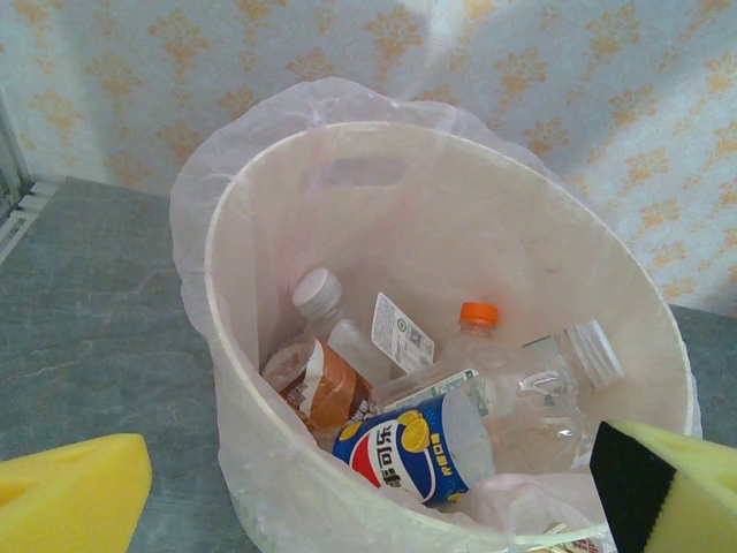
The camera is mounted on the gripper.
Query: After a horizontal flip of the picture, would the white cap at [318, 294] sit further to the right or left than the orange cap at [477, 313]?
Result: right
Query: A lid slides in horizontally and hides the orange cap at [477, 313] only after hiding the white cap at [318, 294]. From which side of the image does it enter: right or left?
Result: left
